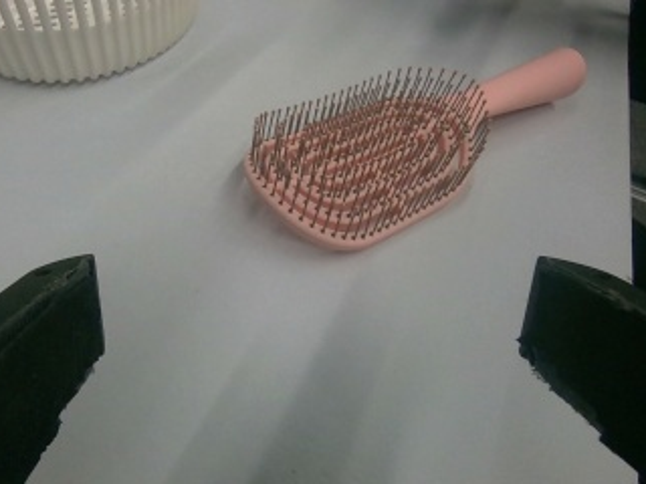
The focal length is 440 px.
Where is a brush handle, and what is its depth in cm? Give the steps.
Pixel: (548, 77)
Edge pixels: (525, 63), (542, 101)
Span in pixels = sqrt((542 - 525)^2 + (101 - 63)^2) = 42 px
Physical span ≈ 2.4 cm
Depth = focal length * physical span / span in pixels = 440 * 2.4 / 42 = 25.1 cm
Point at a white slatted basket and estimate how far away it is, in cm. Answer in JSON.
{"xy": [39, 41], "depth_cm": 20.3}
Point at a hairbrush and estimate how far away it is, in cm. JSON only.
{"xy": [360, 160], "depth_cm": 20.5}
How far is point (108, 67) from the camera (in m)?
0.229
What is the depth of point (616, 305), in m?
0.064
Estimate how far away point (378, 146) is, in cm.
21.2
